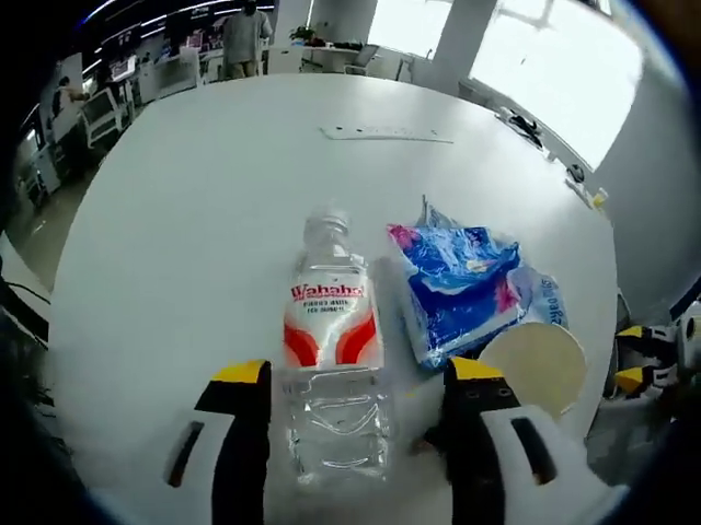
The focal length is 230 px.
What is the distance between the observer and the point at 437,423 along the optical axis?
0.130m

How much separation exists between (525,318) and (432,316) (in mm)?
133

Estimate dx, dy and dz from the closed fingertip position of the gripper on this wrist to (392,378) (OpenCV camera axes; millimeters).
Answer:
(27, 33, 22)

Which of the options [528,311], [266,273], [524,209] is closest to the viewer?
[266,273]

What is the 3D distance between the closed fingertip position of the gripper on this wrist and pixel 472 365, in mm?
66

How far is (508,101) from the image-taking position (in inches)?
64.05

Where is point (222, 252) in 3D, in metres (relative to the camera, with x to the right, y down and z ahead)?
(-0.115, -0.007, 0.173)

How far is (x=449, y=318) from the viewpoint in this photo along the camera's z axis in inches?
6.11

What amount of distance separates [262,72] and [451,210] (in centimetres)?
297.0

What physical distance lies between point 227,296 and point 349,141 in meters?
0.282

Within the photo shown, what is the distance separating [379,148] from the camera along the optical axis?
32.6cm

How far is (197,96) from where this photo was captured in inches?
15.90

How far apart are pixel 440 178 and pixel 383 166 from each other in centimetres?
9.1

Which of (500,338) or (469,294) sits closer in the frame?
(500,338)

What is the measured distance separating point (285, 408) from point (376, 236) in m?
0.165

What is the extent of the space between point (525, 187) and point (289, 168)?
50.8 cm

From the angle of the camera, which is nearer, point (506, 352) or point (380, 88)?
point (506, 352)

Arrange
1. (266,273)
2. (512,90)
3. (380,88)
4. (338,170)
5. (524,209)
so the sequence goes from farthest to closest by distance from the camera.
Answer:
(512,90) → (380,88) → (524,209) → (338,170) → (266,273)

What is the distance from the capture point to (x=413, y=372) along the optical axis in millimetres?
151

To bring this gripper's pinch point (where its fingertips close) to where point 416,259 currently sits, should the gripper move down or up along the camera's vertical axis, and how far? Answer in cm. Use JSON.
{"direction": "up", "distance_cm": 5.1}

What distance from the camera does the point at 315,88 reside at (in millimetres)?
495

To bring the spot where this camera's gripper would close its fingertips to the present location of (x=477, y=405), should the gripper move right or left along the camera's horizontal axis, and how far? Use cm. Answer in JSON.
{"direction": "right", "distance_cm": 4.1}

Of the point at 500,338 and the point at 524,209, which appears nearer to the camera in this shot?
the point at 500,338

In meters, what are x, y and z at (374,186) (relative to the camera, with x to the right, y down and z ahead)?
(0.019, -0.088, 0.264)

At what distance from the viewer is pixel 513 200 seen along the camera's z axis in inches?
13.76

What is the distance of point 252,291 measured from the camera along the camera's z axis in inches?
6.34

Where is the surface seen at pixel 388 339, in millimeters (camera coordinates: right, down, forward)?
(22, 58, 162)
